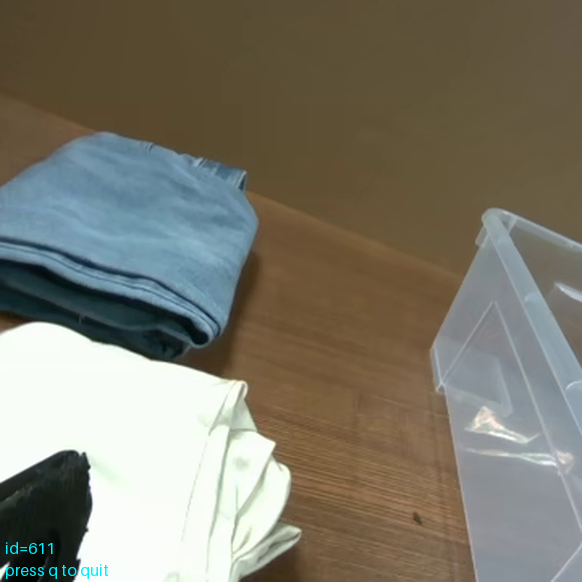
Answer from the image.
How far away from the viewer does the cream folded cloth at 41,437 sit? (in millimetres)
about 193 mm
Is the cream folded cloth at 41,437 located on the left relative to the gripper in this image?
yes
